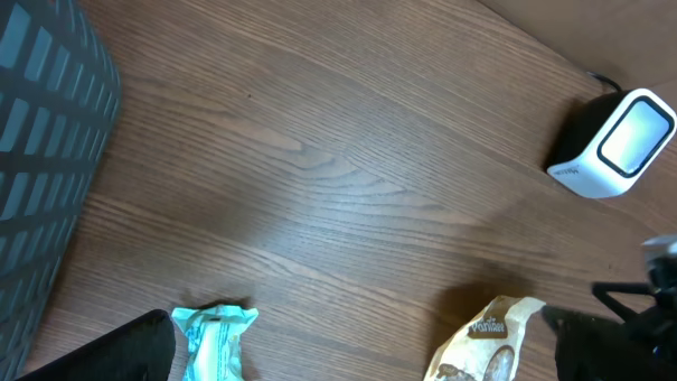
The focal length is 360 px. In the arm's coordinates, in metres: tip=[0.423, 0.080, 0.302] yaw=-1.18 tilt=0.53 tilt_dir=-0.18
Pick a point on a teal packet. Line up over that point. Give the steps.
Teal packet: pixel (213, 326)
Going straight down, the gripper lands at: (272, 228)
Gap right in the image ≈ -0.057 m
Gap up in the image ≈ -0.088 m
Image right, in the arm's axes = (cos(yaw), sin(yaw)) = (cos(-1.18), sin(-1.18)) = (0.381, -0.925)
Image up, in the arm's axes = (-sin(yaw), cos(yaw)) = (0.925, 0.381)
Move = gap right * image right + gap up * image up = -0.057 * (0.381, -0.925) + (-0.088) * (0.925, 0.381) = (-0.103, 0.019) m
Goal = tip + move = (0.423, 0.080) + (-0.103, 0.019) = (0.320, 0.099) m
Distance to move = sqrt((-0.103)^2 + 0.019^2) = 0.105 m
Lined up before moving (within 0.02 m)? 0.105 >= 0.02, so no
